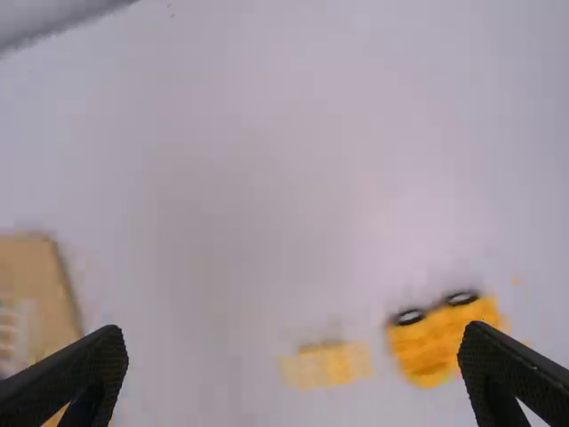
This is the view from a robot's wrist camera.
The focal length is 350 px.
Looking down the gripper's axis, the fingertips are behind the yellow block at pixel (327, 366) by 161 mm.
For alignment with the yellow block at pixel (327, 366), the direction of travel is right.
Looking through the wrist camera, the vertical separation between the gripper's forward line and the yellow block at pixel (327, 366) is 198 mm down.
